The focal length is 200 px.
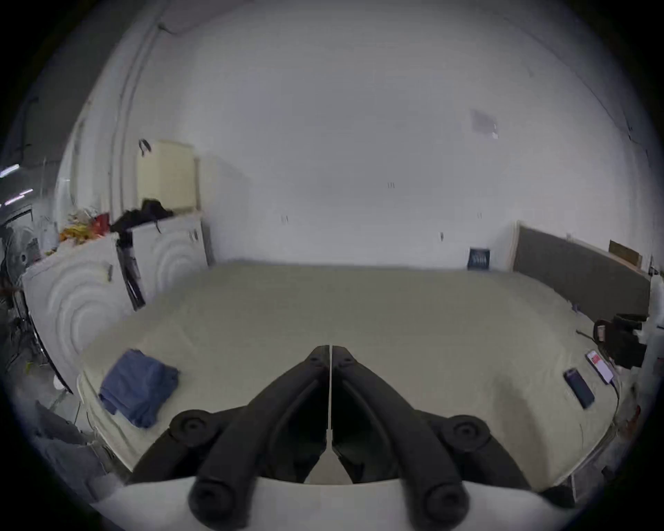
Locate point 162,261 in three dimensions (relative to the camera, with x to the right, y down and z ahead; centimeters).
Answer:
(-92.8, -2.9, 81.3)

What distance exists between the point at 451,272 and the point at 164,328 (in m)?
1.362

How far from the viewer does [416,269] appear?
41.62 inches

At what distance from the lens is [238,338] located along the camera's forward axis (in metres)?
0.495

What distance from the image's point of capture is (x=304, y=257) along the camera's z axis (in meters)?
1.245

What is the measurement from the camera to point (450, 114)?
0.823 meters

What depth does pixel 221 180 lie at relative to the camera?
115.3cm

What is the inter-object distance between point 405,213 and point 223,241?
1.257 metres

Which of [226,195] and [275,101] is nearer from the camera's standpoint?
[275,101]

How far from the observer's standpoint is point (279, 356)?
1.451ft

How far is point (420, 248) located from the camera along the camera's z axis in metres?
1.125

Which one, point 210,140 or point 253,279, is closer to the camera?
point 253,279

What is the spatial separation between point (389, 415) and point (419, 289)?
82.2 centimetres

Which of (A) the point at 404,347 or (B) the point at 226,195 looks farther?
(B) the point at 226,195

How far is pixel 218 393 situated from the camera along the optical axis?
314 millimetres

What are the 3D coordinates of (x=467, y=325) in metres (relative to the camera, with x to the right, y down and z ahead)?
(0.437, 0.193, 0.521)

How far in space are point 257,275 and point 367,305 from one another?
1.980ft

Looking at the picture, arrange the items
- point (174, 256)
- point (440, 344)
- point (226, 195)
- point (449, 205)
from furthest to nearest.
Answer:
point (226, 195) > point (449, 205) > point (174, 256) > point (440, 344)

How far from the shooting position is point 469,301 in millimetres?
663

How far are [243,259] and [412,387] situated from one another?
1.246 metres

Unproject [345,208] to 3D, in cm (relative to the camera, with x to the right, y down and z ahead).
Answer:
(7.6, -33.9, 111.7)

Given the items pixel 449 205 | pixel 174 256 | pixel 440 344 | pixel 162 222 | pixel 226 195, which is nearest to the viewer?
pixel 440 344

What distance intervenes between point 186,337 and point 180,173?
109.1 cm
